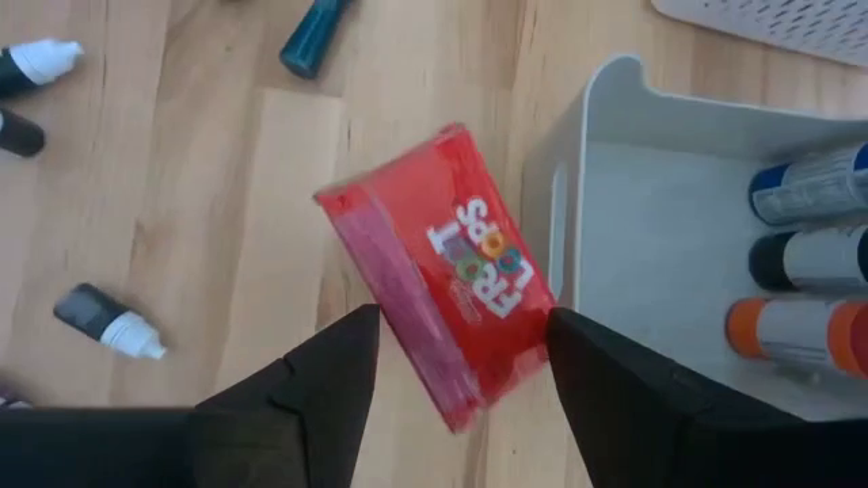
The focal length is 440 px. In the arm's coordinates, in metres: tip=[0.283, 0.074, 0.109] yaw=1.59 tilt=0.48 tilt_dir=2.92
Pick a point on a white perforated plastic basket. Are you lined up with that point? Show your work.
White perforated plastic basket: at (818, 27)
Going straight down, the gripper lands at: (472, 321)
Gap right in the picture ≈ 0.221 m
Gap up in the picture ≈ 0.156 m
Picture right, in the arm's axes = (cos(yaw), sin(yaw)) = (cos(1.59), sin(1.59)) = (-0.019, 1.000)
Picture up, in the arm's axes = (-sin(yaw), cos(yaw)) = (-1.000, -0.019)
Move = gap right × picture right + gap up × picture up = 0.221 × (-0.019, 1.000) + 0.156 × (-1.000, -0.019) = (-0.160, 0.218) m
Target = tip + move = (0.283, 0.074) + (-0.160, 0.218) = (0.123, 0.292) m
Length of the move = √((-0.160)² + 0.218²) = 0.270 m
Lined up (within 0.02 m)? 0.270 ≥ 0.02, so no
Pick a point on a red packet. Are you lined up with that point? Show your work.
Red packet: at (423, 222)
Going straight down, the gripper lands at: (472, 321)
Gap right in the picture ≈ -0.013 m
Gap up in the picture ≈ 0.024 m
Picture right, in the arm's axes = (cos(yaw), sin(yaw)) = (cos(1.59), sin(1.59)) = (-0.019, 1.000)
Picture up, in the arm's axes = (-sin(yaw), cos(yaw)) = (-1.000, -0.019)
Move = gap right × picture right + gap up × picture up = -0.013 × (-0.019, 1.000) + 0.024 × (-1.000, -0.019) = (-0.024, -0.013) m
Target = tip + move = (0.283, 0.074) + (-0.024, -0.013) = (0.259, 0.061) m
Length of the move = √((-0.024)² + (-0.013)²) = 0.027 m
Lined up (within 0.02 m)? 0.027 ≥ 0.02, so no
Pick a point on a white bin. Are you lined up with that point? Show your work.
White bin: at (640, 224)
Going straight down, the gripper lands at: (472, 321)
Gap right in the picture ≈ 0.126 m
Gap up in the picture ≈ 0.046 m
Picture right, in the arm's axes = (cos(yaw), sin(yaw)) = (cos(1.59), sin(1.59)) = (-0.019, 1.000)
Picture up, in the arm's axes = (-sin(yaw), cos(yaw)) = (-1.000, -0.019)
Move = gap right × picture right + gap up × picture up = 0.126 × (-0.019, 1.000) + 0.046 × (-1.000, -0.019) = (-0.048, 0.125) m
Target = tip + move = (0.283, 0.074) + (-0.048, 0.125) = (0.235, 0.199) m
Length of the move = √((-0.048)² + 0.125²) = 0.134 m
Lined up (within 0.02 m)? 0.134 ≥ 0.02, so no
